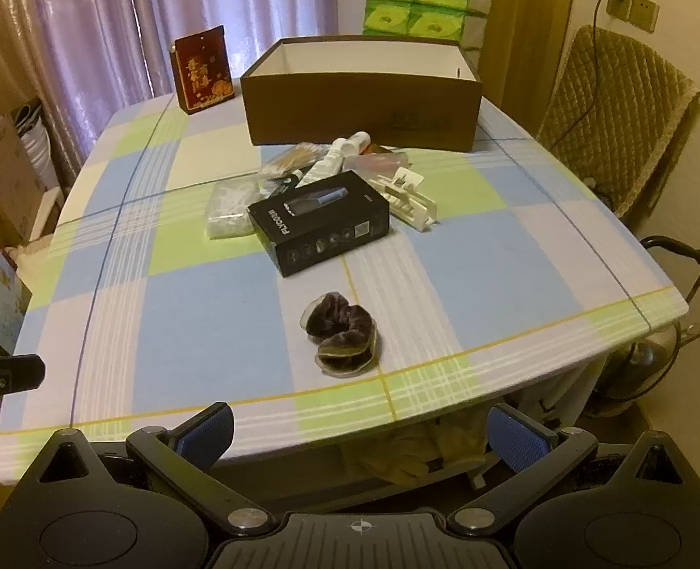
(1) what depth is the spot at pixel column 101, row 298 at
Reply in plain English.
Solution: The z-distance from the camera to the spot at pixel column 101, row 298 is 14.9 inches.
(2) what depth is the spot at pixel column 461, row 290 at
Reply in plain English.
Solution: The z-distance from the camera to the spot at pixel column 461, row 290 is 14.8 inches.
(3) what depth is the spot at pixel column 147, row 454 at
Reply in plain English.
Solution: The z-distance from the camera to the spot at pixel column 147, row 454 is 2.8 inches.
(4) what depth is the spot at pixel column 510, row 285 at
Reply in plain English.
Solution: The z-distance from the camera to the spot at pixel column 510, row 285 is 15.0 inches.
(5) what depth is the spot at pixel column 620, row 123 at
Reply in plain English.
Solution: The z-distance from the camera to the spot at pixel column 620, row 123 is 29.6 inches.
